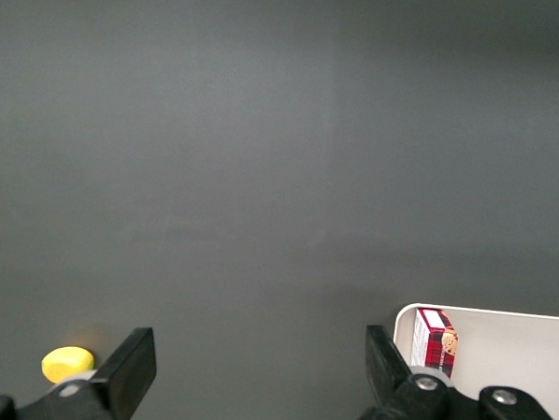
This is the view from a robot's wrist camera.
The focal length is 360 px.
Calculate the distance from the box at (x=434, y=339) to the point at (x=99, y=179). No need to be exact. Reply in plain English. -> 56 cm
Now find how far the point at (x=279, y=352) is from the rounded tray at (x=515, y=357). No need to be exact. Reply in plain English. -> Approximately 38 cm.
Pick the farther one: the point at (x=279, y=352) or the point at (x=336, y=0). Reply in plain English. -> My answer is the point at (x=279, y=352).
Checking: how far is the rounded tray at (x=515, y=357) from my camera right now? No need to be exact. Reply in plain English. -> I'd estimate 57 cm.
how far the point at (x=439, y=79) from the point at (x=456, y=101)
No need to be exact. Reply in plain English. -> approx 4 cm
